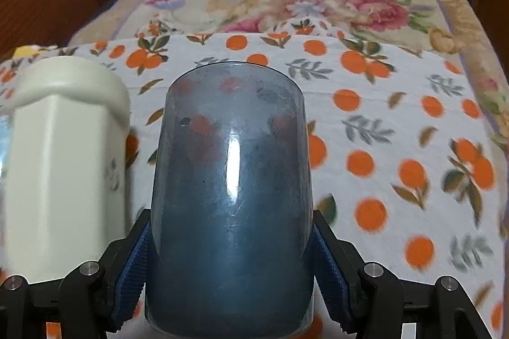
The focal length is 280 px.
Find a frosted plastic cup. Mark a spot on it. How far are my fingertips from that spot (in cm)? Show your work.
Where the fingertips would meet: at (232, 219), depth ≈ 12.9 cm
Frosted plastic cup: at (229, 259), depth ≈ 8.2 cm
Forward = object depth − fingertip depth = 8.2 − 12.9 = -4.7 cm
Right of the fingertips ≈ -0.1 cm
Down from the fingertips ≈ 0.0 cm
Straight-line distance = √(forward² + right² + down²) = √((-4.7)² + (-0.1)² + 0.0²) = 4.7 cm
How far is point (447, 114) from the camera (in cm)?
16.6
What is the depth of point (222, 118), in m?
0.099
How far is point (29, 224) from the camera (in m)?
0.100
